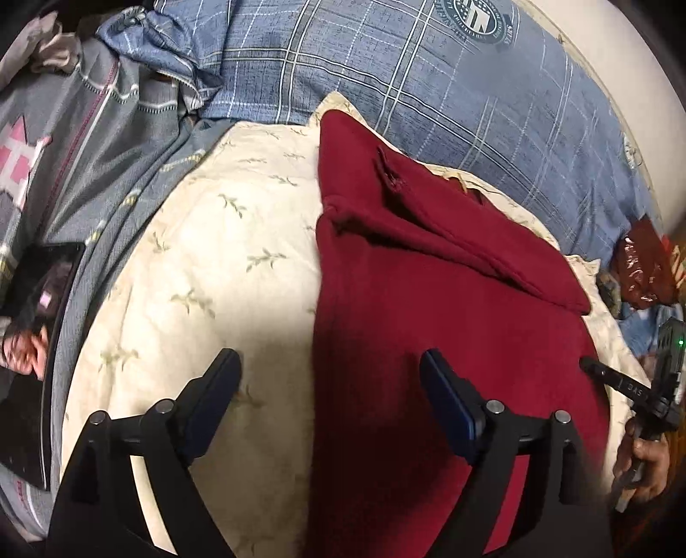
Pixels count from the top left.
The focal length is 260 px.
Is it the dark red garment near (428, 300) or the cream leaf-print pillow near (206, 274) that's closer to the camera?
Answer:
the cream leaf-print pillow
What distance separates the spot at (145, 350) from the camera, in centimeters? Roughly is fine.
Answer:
10 cm
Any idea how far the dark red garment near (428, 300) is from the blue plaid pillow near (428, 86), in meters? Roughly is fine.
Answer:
0.32 m
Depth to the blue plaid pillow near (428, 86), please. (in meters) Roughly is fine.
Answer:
0.28 m
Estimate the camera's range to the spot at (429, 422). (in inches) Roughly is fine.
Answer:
4 in
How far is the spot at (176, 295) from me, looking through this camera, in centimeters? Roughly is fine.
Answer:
12 cm
